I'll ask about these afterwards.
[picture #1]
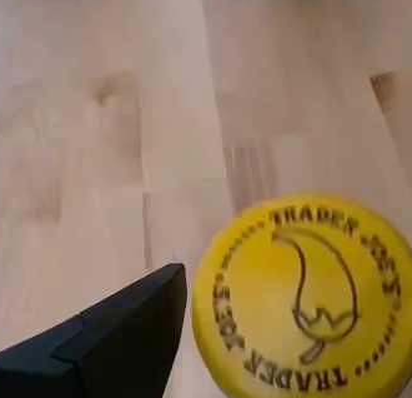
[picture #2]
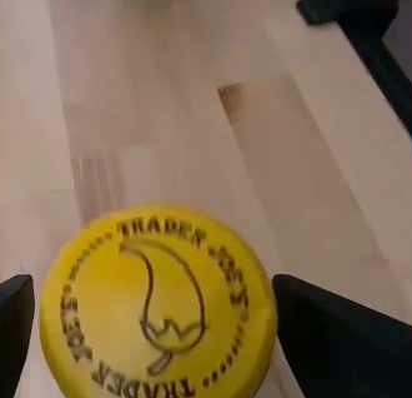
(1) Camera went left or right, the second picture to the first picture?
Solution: left
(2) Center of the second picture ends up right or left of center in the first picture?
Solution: right
